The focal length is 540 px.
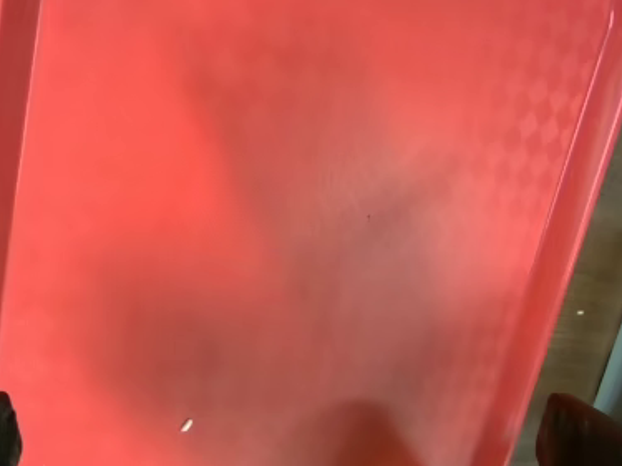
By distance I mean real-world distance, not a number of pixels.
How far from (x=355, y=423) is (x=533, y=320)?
0.405 ft

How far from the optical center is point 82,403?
8.20 inches

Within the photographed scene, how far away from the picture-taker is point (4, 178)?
17.0 cm

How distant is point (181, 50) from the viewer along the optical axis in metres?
0.193

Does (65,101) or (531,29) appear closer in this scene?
(65,101)

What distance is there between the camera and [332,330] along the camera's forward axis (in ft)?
0.855

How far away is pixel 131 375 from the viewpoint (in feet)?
0.707

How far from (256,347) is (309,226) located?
2.34 inches

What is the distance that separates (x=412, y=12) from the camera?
235 millimetres

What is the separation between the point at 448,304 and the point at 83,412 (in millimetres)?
188

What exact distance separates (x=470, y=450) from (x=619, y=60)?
9.49 inches

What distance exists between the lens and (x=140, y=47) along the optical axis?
0.185 meters

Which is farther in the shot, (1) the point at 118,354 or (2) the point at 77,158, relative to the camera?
(1) the point at 118,354

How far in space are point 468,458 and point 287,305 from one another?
18.0cm

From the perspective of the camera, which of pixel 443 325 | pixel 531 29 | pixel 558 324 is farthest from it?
pixel 558 324

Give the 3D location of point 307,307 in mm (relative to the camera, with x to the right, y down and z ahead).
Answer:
(-2, 34, 250)

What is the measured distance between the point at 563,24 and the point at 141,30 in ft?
0.703

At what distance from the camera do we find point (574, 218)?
0.311 m

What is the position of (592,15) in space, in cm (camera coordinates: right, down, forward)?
(14.8, -11.4, 28.9)

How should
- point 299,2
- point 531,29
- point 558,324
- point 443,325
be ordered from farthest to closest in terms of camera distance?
point 558,324
point 443,325
point 531,29
point 299,2

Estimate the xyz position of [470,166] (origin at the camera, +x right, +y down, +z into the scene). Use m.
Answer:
(0.080, -0.033, 0.275)

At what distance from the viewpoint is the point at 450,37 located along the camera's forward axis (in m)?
0.248
